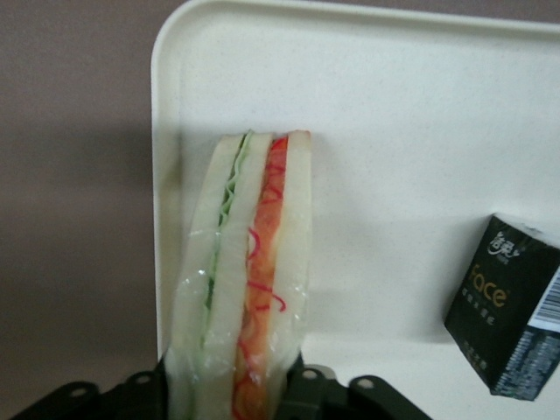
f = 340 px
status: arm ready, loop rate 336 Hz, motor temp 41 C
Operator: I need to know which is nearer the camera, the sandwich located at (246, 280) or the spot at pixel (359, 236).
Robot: The sandwich located at (246, 280).
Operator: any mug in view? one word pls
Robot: No
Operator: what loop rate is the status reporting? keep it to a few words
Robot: 336 Hz
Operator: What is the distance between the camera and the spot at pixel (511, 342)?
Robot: About 15.4 cm.
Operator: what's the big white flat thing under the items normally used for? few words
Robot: carrying or holding items
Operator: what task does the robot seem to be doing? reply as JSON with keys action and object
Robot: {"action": "picking up or placing", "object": "wrapped sandwich"}
